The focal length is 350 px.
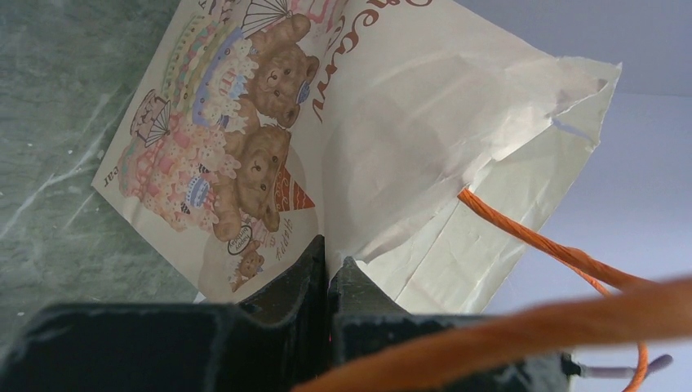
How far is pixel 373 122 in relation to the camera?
150 mm

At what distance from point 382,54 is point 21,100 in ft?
0.793

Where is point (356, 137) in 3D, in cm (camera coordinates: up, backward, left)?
(2.6, -14.9, -0.5)

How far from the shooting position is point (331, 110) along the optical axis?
0.157m

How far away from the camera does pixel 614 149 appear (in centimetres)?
75.1

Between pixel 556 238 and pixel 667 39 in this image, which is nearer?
pixel 667 39

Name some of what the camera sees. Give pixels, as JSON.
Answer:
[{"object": "orange cord handle", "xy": [522, 233]}]

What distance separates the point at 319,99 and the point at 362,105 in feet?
0.083

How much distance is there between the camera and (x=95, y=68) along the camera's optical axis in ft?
0.845

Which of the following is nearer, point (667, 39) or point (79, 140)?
point (79, 140)

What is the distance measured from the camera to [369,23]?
163 millimetres

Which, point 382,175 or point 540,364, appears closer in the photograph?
point 540,364

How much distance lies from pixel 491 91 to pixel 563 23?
24.91 inches

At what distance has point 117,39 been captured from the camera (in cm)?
26.5

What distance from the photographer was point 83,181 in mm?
270

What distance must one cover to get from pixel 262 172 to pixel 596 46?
742 mm

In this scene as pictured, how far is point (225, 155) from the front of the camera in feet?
0.678

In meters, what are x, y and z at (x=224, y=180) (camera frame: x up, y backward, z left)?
(0.011, -0.205, 0.070)
